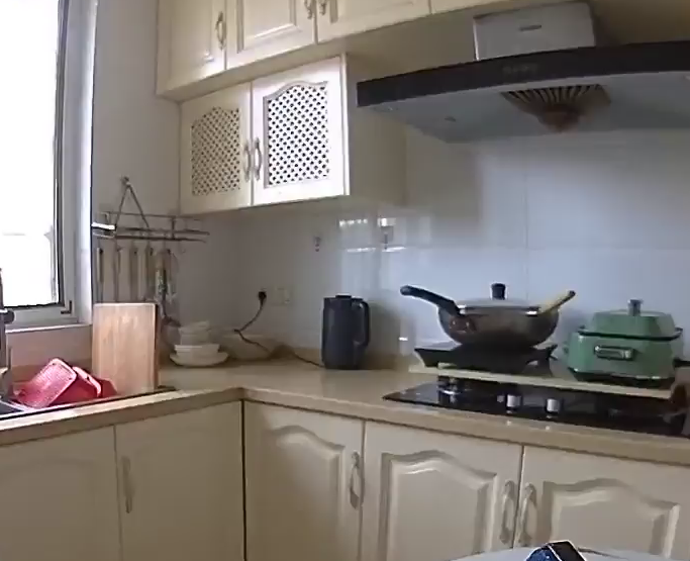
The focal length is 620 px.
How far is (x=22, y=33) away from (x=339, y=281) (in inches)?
58.88

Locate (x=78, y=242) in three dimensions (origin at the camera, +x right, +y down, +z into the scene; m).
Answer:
(-0.904, -0.148, 2.101)

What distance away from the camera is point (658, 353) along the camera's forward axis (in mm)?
1330

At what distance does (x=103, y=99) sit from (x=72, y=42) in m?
0.296

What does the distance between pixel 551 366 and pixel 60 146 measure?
5.845 feet

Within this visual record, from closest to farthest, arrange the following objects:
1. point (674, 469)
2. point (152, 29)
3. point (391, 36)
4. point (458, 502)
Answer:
point (674, 469) → point (458, 502) → point (391, 36) → point (152, 29)

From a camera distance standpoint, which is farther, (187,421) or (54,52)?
(54,52)

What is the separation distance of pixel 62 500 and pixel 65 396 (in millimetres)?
323

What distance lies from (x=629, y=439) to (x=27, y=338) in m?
1.641

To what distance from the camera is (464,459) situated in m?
1.446

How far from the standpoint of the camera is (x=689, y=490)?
3.734ft

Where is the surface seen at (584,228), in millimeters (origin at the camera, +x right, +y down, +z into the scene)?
(713, -167, 1847)

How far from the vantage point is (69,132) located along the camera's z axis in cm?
215.3

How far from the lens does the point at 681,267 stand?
1.673m

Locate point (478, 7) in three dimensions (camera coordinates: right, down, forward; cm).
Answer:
(36.3, -72.0, 158.4)

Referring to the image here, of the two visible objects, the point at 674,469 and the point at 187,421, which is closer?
the point at 674,469

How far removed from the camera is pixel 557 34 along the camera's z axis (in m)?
1.486

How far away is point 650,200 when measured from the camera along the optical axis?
68.12 inches

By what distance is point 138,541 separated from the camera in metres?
1.523

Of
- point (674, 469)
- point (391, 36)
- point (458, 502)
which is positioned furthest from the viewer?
point (391, 36)

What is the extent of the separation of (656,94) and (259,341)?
1645 mm

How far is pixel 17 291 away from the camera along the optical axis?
1980 mm

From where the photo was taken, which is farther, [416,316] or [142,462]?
[416,316]
